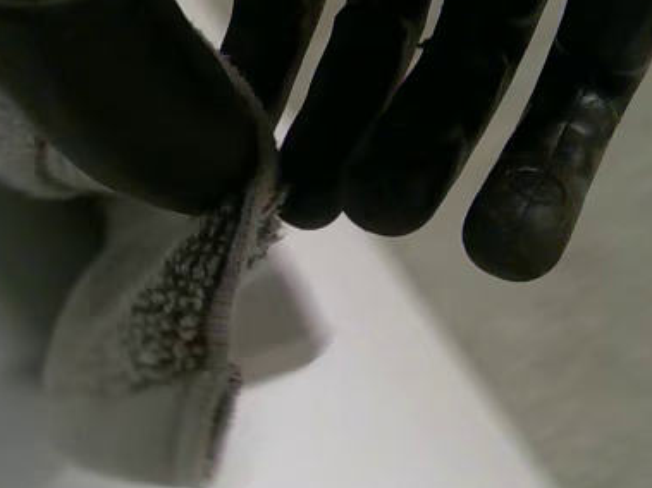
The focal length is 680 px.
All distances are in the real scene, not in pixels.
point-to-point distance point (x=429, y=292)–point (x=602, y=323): 17.2 centimetres
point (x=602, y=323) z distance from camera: 66.1 centimetres
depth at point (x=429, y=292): 72.0 centimetres
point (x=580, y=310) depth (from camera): 66.7 centimetres
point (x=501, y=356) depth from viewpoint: 70.0 centimetres
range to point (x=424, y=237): 71.5 centimetres
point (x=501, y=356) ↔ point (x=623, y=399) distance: 12.2 centimetres
